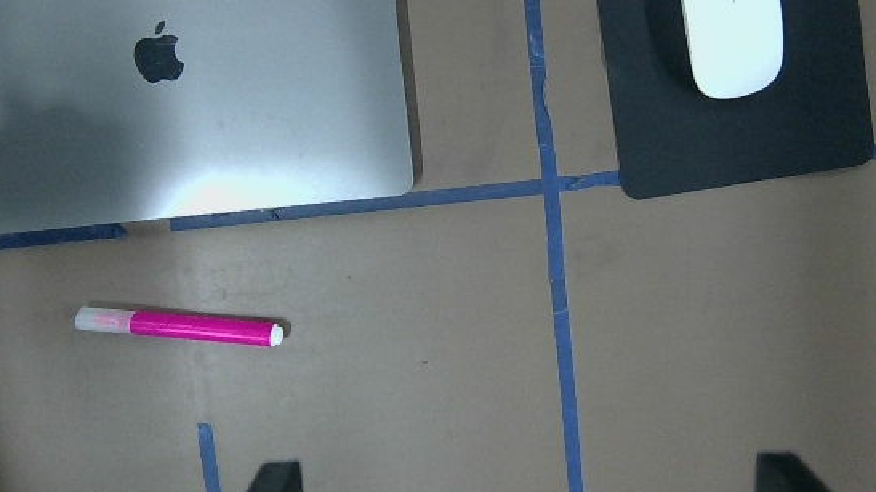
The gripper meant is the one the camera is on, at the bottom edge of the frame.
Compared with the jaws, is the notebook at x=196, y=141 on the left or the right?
left
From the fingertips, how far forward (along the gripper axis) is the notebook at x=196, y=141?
~322 mm
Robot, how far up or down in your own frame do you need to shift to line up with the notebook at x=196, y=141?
up by 63 mm
